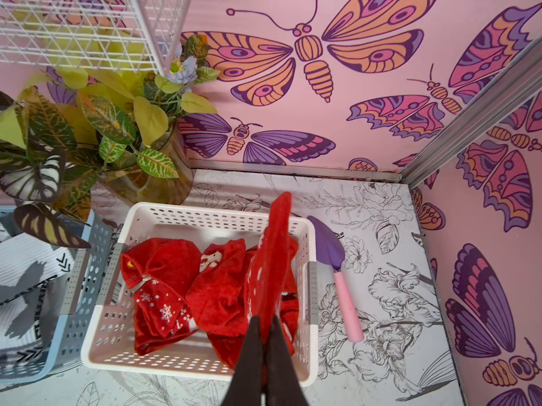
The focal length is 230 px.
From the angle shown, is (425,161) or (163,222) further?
(425,161)

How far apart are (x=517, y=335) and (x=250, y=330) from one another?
450mm

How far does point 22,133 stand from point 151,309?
247 millimetres

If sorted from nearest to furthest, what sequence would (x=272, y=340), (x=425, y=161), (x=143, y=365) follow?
1. (x=272, y=340)
2. (x=143, y=365)
3. (x=425, y=161)

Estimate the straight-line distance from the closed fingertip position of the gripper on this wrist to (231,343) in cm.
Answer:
28.1

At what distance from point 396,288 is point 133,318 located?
453mm

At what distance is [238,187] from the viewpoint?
47.8cm

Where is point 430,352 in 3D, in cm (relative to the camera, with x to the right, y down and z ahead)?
(26.0, 22.8, 38.9)

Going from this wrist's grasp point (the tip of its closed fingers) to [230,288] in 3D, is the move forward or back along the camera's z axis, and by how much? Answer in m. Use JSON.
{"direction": "forward", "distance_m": 0.216}

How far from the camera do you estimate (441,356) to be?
38.9cm

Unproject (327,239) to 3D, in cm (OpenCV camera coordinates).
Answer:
(10.3, 6.2, 42.7)

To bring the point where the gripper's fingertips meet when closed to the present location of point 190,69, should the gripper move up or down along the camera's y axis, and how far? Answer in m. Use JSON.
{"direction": "up", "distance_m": 0.206}

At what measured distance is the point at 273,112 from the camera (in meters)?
0.408

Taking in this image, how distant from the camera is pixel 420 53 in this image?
0.319 metres

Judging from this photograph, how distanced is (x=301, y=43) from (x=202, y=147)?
10.81 inches

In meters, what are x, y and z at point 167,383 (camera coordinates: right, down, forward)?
(-0.154, 0.250, 0.338)

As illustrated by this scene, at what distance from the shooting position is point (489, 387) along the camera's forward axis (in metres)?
0.369

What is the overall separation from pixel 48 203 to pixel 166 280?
16.9cm

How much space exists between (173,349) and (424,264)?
464 mm

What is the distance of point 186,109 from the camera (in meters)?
0.277

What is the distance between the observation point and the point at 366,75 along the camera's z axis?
0.347m

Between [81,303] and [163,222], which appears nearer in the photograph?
[81,303]

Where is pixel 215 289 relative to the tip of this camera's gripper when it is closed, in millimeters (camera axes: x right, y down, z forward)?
(-75, 64, 225)

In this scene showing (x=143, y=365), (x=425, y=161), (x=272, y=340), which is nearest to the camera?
(x=272, y=340)

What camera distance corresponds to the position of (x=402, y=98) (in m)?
0.381

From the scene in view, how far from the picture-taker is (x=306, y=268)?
37.4cm

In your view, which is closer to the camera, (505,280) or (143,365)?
(143,365)
